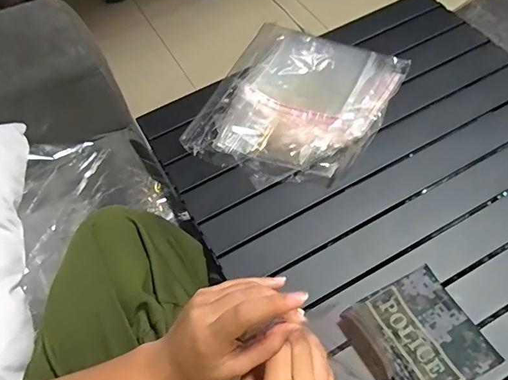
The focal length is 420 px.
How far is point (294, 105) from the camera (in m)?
0.652
